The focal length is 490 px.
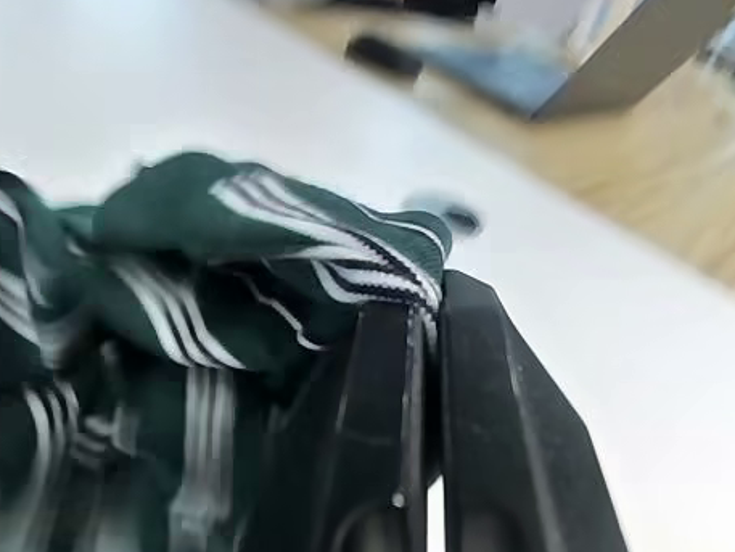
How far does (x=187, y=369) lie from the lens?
11.3cm

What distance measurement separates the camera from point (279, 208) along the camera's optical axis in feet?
0.296

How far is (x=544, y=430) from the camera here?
0.058 meters

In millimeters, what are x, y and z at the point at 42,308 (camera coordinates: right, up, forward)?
(-70, -7, 113)

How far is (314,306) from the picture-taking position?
8.8 centimetres

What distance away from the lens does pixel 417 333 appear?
0.071m

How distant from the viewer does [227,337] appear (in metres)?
0.100

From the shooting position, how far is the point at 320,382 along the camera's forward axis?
0.214 feet

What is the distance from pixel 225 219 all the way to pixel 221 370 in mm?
38

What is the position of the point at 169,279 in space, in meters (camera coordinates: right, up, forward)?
(-0.040, -0.001, 0.104)

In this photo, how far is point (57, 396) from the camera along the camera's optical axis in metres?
0.117

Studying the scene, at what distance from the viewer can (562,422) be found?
0.060 meters

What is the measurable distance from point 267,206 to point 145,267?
3.3 centimetres

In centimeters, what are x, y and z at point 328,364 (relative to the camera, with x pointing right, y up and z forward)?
(-0.5, -1.2, 6.7)
